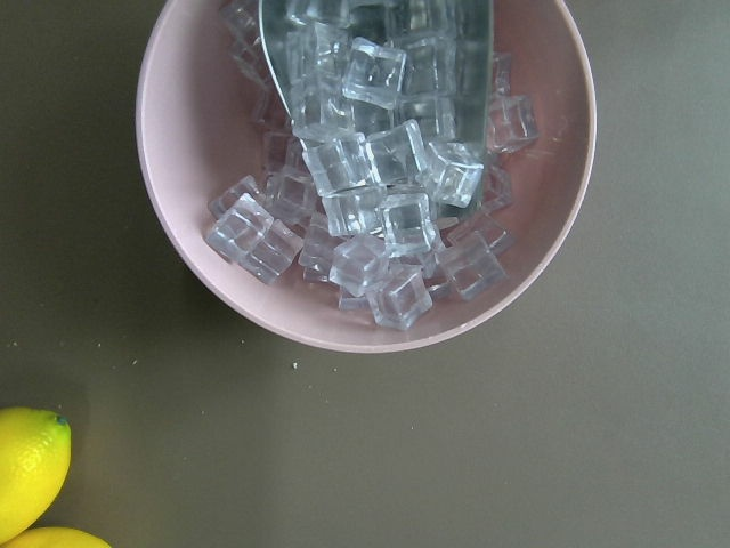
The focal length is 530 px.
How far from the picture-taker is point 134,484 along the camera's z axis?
13.07 inches

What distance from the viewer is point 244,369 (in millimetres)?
332

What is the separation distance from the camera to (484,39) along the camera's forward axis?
223 mm

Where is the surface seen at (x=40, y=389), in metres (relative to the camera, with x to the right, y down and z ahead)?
(-0.203, 0.073, 0.327)

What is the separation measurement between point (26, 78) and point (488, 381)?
0.34m

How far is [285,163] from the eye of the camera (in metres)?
0.29

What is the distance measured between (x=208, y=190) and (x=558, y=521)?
0.986 feet

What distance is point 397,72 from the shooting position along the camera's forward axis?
0.754ft

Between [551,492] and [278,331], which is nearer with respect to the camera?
[278,331]

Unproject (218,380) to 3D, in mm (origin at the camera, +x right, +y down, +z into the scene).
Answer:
(-93, 68, 332)

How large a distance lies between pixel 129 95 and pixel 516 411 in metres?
0.31

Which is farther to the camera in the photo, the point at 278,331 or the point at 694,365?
the point at 694,365

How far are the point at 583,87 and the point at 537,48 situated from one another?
36 mm

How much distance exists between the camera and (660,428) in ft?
1.13

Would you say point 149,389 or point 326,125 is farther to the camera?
point 149,389

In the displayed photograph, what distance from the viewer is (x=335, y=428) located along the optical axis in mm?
336

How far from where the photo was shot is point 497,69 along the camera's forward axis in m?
0.28

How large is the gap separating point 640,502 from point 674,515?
0.03 metres

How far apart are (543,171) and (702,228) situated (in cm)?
14.5

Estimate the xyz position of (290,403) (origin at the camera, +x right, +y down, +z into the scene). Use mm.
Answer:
(-48, 83, 334)

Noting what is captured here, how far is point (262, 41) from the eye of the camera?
9.14 inches
